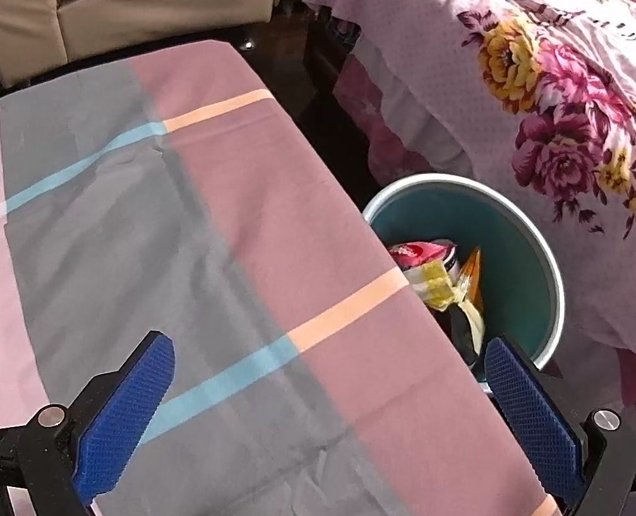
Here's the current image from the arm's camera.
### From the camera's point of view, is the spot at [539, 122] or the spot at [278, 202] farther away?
spot at [539, 122]

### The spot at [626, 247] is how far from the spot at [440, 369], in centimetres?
28.2

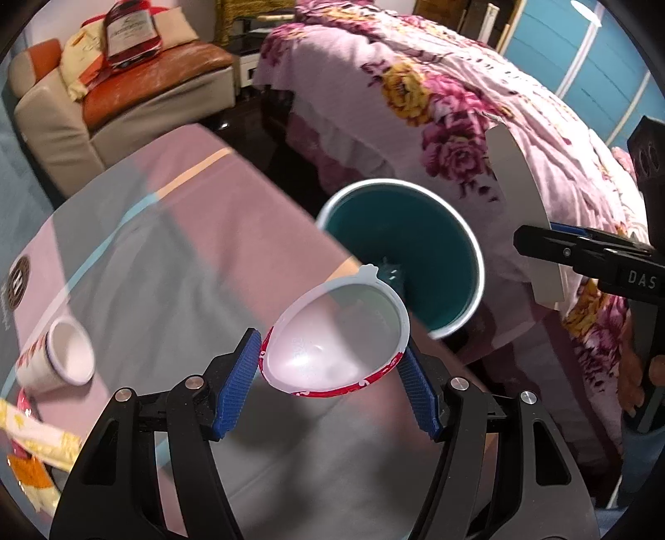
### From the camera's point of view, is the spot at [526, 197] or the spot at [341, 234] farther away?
spot at [341, 234]

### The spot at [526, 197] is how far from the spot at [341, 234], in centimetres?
30.1

